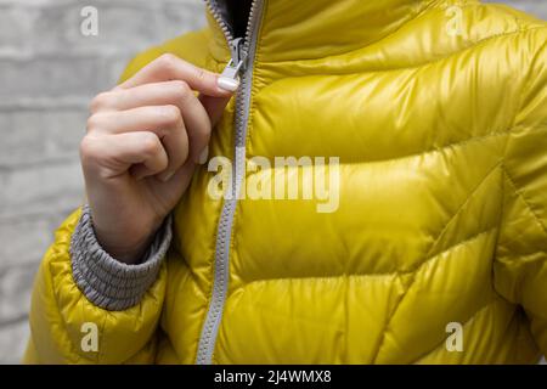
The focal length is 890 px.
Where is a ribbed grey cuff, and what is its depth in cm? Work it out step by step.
Position in the image: (112, 271)
Edge pixels: (72, 261), (157, 272)
Span in pixels = sqrt((157 - 72)**2 + (272 - 261)**2) = 86 px
Real span ~ 8.5 cm
Depth = focal length * real span / span in pixels = 890 * 8.5 / 86 = 88.0 cm
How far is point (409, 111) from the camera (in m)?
0.839
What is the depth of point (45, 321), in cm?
92.1
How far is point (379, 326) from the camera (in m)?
0.836
